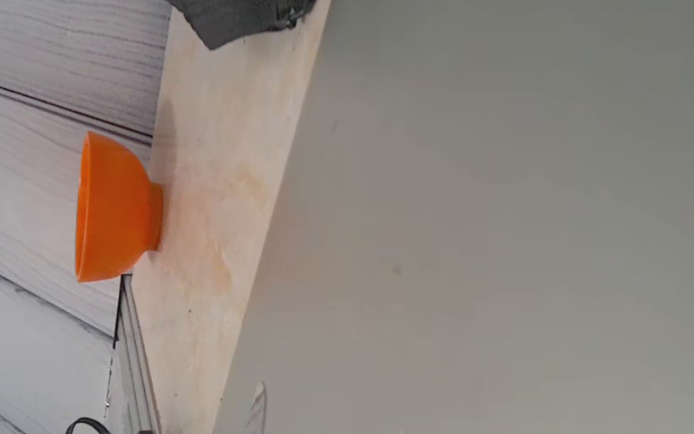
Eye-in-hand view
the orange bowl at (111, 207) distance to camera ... 16.0 in
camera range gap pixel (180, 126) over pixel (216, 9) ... 6.4 in
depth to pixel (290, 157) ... 8.1 in
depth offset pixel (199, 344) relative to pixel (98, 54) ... -6.7 in
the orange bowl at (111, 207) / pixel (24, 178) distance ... 5.7 in
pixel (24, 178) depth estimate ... 19.3 in
